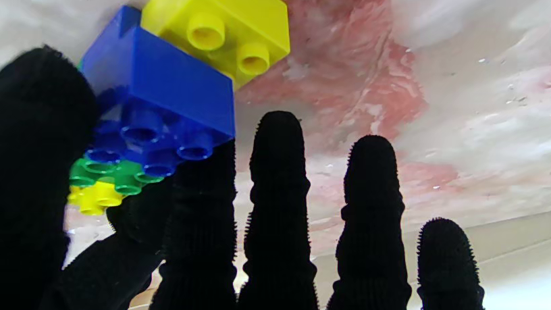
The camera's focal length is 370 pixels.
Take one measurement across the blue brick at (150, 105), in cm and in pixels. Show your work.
Real size ~ 3.8 cm
Opposite edges: (108, 162), (189, 55)
Size in pixels = sqrt((189 - 108)**2 + (162 - 55)**2) = 134 px
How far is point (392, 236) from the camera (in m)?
0.132
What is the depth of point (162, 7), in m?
0.104
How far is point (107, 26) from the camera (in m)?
0.121
